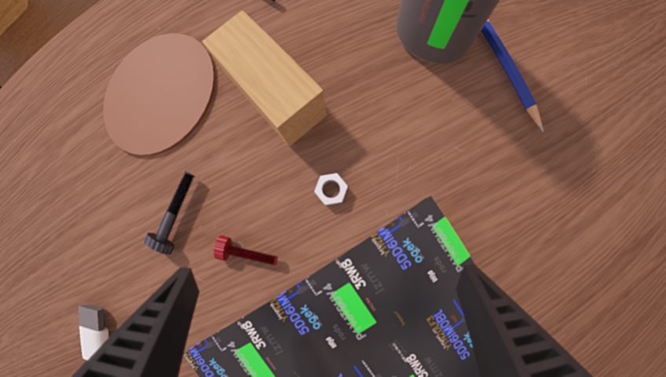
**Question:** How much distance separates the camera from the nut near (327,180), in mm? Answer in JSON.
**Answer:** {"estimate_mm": 190}

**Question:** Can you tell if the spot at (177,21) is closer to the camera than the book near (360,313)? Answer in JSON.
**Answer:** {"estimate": false}

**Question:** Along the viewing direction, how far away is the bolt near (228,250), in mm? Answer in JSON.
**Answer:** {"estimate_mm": 186}

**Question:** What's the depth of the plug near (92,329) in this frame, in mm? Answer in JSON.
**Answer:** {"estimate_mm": 178}

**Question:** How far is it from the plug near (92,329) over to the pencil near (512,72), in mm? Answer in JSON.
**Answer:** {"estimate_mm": 335}

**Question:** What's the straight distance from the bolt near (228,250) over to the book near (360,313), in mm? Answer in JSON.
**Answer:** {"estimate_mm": 82}

